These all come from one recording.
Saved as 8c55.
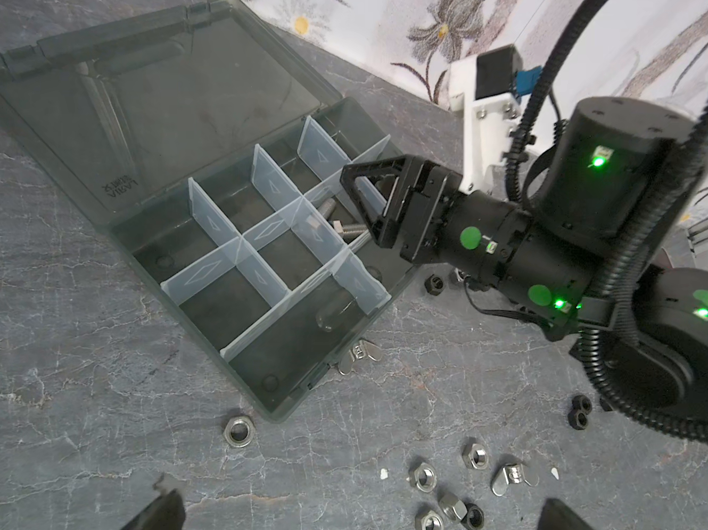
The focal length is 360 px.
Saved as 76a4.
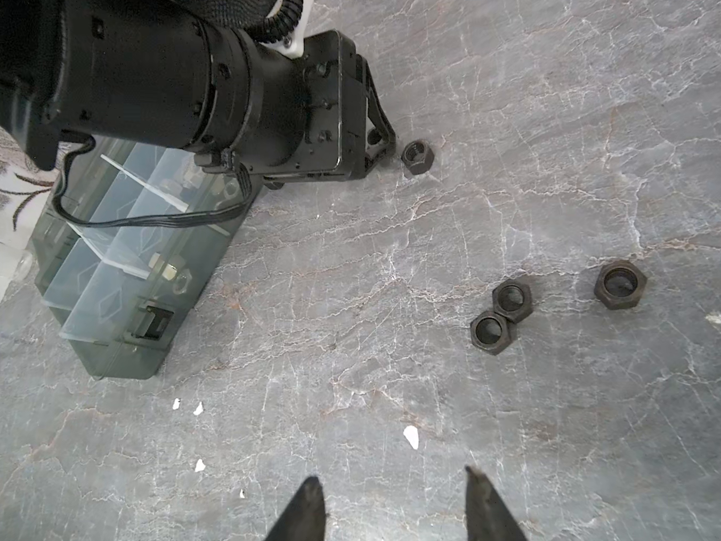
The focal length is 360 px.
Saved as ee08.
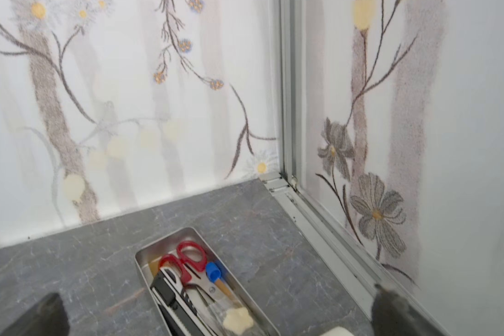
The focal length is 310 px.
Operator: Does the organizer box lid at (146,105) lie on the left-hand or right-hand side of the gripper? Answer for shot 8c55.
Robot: Left.
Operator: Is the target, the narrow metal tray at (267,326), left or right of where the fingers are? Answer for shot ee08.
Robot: Right.
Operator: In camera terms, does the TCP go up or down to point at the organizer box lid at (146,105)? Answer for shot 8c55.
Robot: Up.
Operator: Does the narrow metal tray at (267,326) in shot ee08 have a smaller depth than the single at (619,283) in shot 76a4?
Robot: No.
